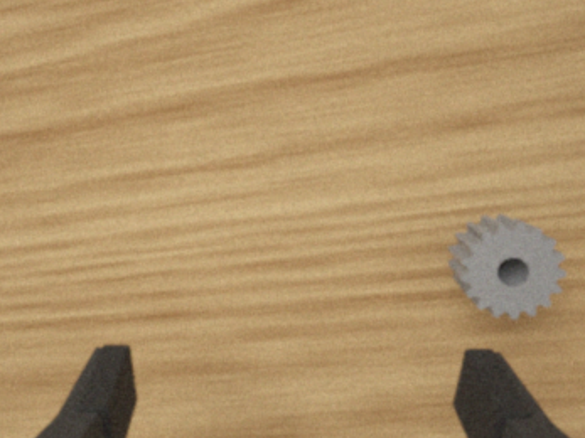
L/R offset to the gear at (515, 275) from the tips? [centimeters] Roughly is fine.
right: 7 cm
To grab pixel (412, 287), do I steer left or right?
right
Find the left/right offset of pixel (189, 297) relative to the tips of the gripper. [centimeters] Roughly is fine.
left: 4 cm
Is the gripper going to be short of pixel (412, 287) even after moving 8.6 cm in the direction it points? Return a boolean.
false
